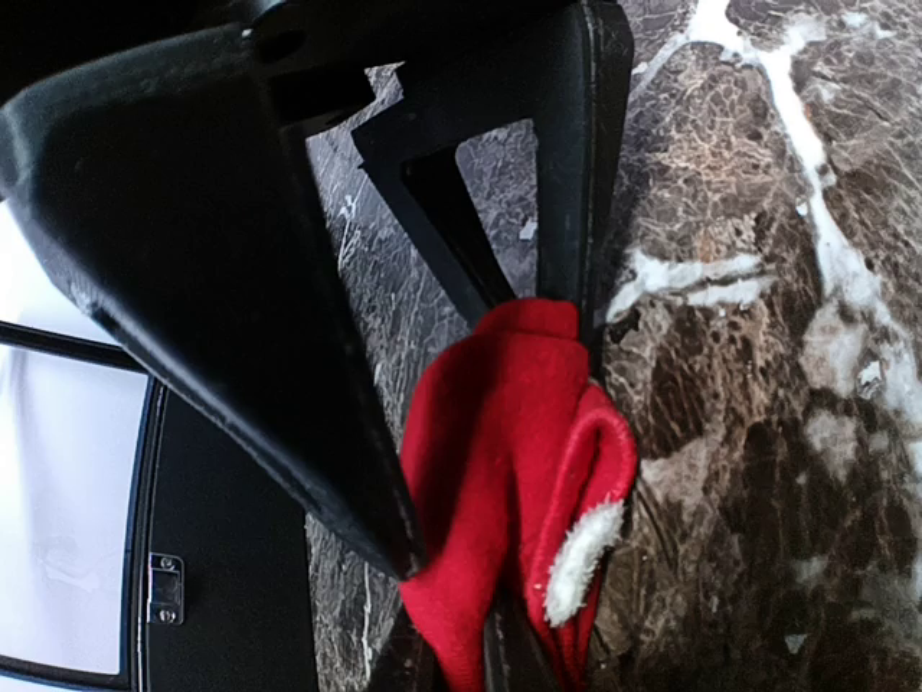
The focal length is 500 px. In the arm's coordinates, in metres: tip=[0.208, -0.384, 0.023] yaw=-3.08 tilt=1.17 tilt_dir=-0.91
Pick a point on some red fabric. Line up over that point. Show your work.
Red fabric: pixel (516, 446)
Spot straight below the gripper: (524, 603)
Error right in the picture: about 0.025 m
Error up in the picture: about 0.030 m
Picture right, in the arm's axes = (cos(yaw), sin(yaw)) = (cos(-3.08), sin(-3.08)) = (-0.998, -0.062)
Picture up, in the arm's axes = (-sin(yaw), cos(yaw)) = (0.062, -0.998)
Move = error right * picture right + error up * picture up = 0.025 * (-0.998, -0.062) + 0.030 * (0.062, -0.998) = (-0.023, -0.031) m
Target = tip + move = (0.208, -0.384) + (-0.023, -0.031) = (0.185, -0.415) m
Length of the move = sqrt((-0.023)^2 + (-0.031)^2) = 0.039 m
Lined up before moving (within 0.02 m)? 0.039 >= 0.02, so no
